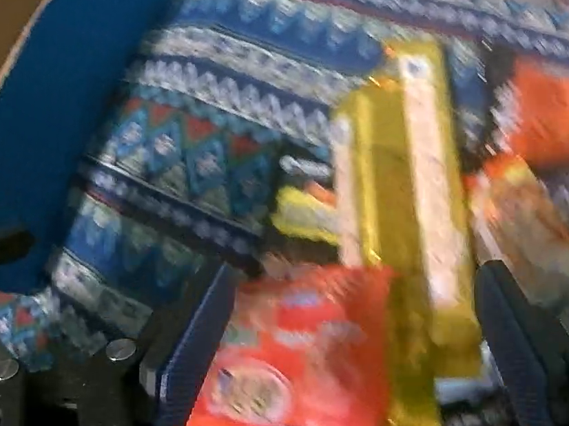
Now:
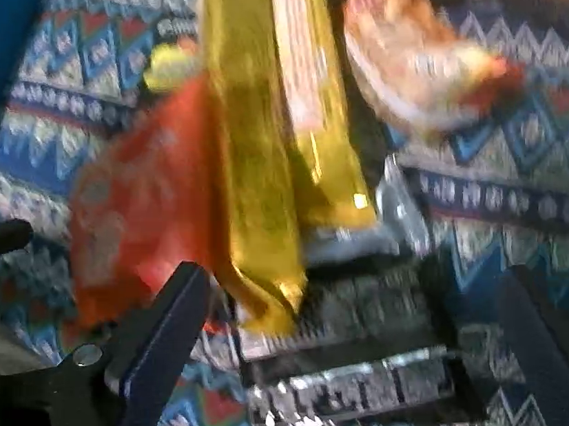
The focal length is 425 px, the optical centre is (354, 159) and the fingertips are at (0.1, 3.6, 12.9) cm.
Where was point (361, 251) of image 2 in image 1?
[466, 395]
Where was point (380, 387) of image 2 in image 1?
out of view
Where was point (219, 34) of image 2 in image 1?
[372, 212]
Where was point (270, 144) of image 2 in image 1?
[418, 320]
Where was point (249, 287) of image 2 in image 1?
out of view
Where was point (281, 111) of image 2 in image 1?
[422, 285]
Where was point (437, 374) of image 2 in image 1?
out of view
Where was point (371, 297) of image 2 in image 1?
out of view
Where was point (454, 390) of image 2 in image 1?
out of view
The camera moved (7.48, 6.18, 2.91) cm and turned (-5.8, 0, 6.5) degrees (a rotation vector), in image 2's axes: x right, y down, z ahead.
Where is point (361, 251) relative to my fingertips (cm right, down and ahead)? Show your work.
Match in image 1: (466, 395)
Lens distortion: too large to triangulate
Depth ≈ 19.3 cm
Right of the camera = (x - centre x) × depth / focal length = (361 - 354) × 19.3 / 425 = 0.3 cm
Down from the camera = (y - centre y) × depth / focal length = (251 - 159) × 19.3 / 425 = 4.2 cm
Offset = (right, down, depth) - fingertips = (0.3, 4.2, 19.3) - (0.1, 3.6, 12.9) = (0.2, 0.6, 6.4) cm
Is that point where the fingertips would close? no
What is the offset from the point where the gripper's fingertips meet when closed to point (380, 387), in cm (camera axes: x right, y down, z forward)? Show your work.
Match in image 1: out of view, so can't triangulate
Depth ≈ 15.7 cm
Right of the camera ≈ 1.1 cm
Down from the camera ≈ 9.4 cm
Offset = (right, down, depth) - fingertips = (1.1, 9.4, 15.7) - (0.1, 3.6, 12.9) = (1.0, 5.8, 2.8) cm
Is that point where the fingertips would close? no
